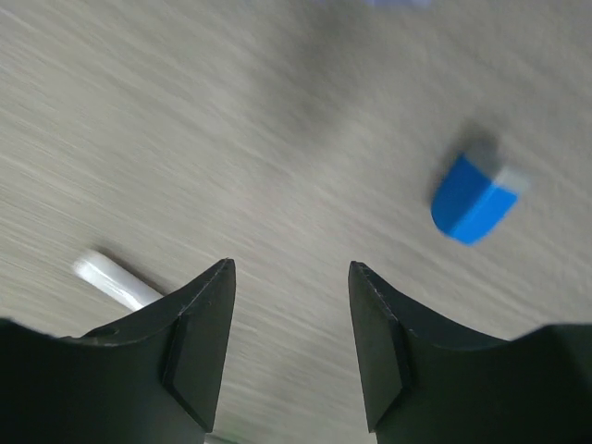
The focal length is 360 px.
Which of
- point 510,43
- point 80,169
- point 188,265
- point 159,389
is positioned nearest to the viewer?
point 159,389

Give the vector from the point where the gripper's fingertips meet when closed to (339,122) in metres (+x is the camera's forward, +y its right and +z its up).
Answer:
(0.065, 0.028, 0.077)

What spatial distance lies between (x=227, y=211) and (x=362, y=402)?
0.769 ft

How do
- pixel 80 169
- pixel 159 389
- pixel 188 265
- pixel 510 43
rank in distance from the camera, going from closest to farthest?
pixel 159 389 → pixel 510 43 → pixel 80 169 → pixel 188 265

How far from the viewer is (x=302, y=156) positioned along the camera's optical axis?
0.23 meters

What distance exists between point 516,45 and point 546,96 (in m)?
0.04

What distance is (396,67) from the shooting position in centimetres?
19.9

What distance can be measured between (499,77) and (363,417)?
1.051 ft

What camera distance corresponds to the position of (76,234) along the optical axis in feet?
0.83

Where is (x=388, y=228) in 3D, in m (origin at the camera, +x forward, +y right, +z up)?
(0.250, 0.063, -0.005)

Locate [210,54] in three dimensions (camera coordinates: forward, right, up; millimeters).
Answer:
(196, -47, 91)

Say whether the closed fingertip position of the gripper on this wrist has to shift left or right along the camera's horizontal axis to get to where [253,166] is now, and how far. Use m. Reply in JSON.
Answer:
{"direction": "left", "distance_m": 0.024}

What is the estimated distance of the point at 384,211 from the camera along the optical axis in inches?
9.57

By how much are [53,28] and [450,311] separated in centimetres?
32.1

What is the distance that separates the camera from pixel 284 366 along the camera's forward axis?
0.32m

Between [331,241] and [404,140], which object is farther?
[331,241]

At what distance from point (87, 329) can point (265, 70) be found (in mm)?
254

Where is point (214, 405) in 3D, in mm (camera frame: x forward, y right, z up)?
(110, -25, -56)

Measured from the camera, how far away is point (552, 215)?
244 millimetres

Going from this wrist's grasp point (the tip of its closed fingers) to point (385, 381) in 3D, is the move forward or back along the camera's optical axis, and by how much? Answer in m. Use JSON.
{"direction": "back", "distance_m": 0.064}

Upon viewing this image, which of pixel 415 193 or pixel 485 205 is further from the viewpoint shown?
pixel 415 193

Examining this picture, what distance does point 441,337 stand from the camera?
69 mm

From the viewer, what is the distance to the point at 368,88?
0.20 metres

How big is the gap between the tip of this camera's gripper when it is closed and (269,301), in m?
0.14

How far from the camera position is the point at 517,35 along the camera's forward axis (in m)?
0.19

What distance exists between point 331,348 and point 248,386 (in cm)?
9.0
